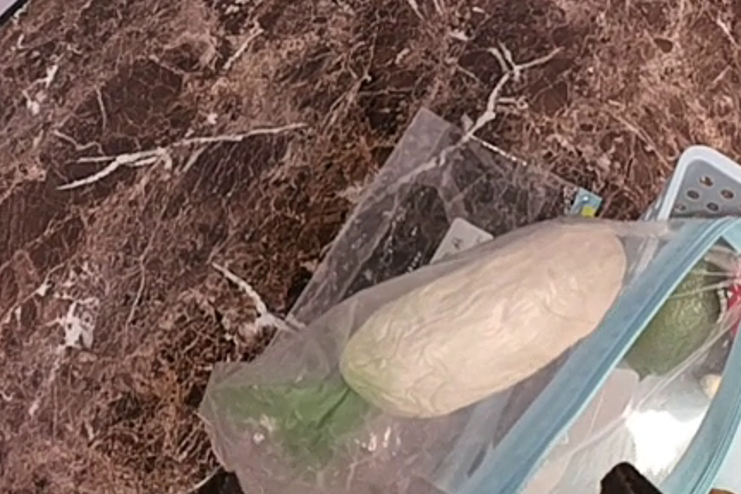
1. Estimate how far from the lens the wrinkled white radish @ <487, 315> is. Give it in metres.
It's 0.219 m away.
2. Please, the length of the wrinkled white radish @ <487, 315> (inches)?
4.9 in, roughly.
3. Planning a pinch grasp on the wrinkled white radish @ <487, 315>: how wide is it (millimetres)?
Around 52 mm across.
